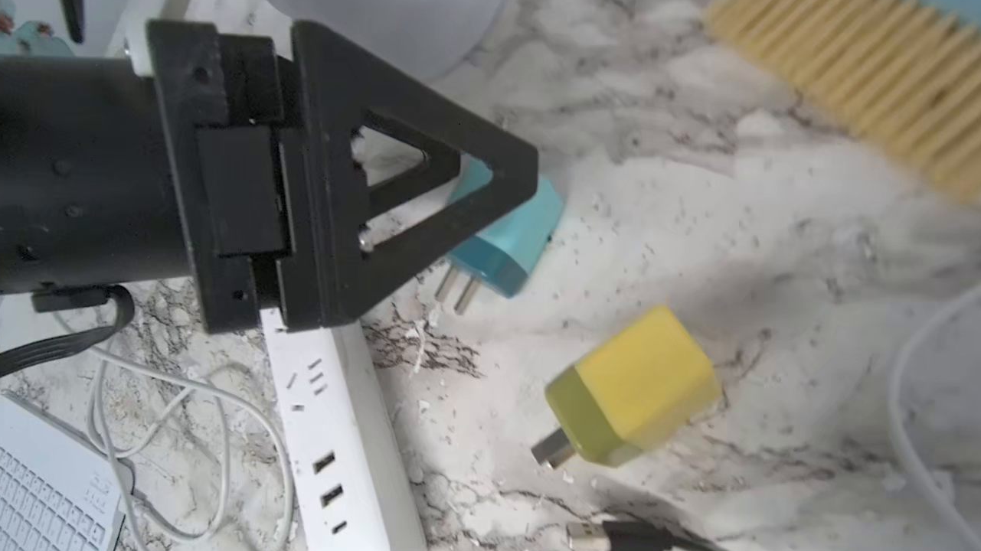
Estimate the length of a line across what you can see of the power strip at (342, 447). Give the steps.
Actual span ≈ 4.9 cm
Edges: (288, 459), (395, 437)
Span in the image = √((395 − 288)² + (459 − 437)²) = 109 px
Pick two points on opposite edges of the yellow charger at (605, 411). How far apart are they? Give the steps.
Actual span ≈ 6.0 cm
Edges: (537, 461), (698, 345)
Span in the image = √((698 − 537)² + (461 − 345)²) = 198 px
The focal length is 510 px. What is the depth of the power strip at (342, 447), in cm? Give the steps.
Depth = focal length × actual span / span in the image = 510 × 4.9 / 109 = 22.9 cm
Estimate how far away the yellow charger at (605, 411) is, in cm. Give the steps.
Depth = focal length × actual span / span in the image = 510 × 6.0 / 198 = 15.5 cm
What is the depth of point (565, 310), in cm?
20.9
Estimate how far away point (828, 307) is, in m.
0.164
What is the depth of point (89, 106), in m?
0.111
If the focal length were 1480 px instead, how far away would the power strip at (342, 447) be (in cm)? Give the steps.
Depth = focal length × actual span / span in the image = 1480 × 4.9 / 109 = 66.5 cm
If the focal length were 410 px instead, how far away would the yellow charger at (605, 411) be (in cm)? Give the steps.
Depth = focal length × actual span / span in the image = 410 × 6.0 / 198 = 12.4 cm
